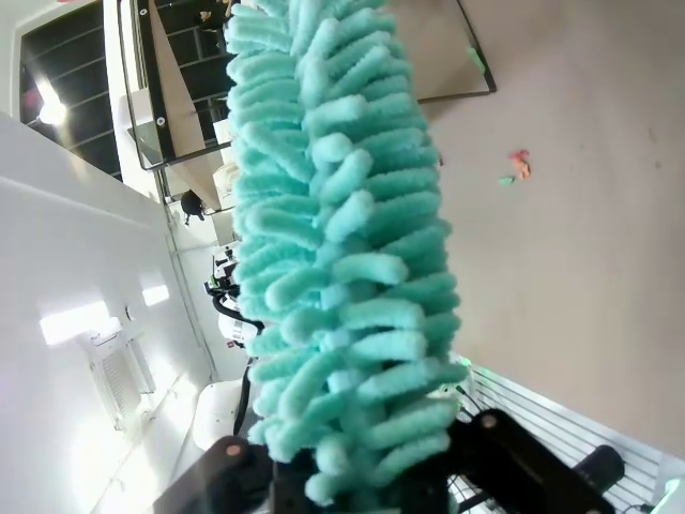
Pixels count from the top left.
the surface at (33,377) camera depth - 167 centimeters
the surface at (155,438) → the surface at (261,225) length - 368 centimeters
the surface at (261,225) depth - 9 centimeters
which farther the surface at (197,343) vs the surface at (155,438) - The surface at (197,343)
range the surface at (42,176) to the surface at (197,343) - 351 centimeters
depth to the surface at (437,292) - 10 centimeters
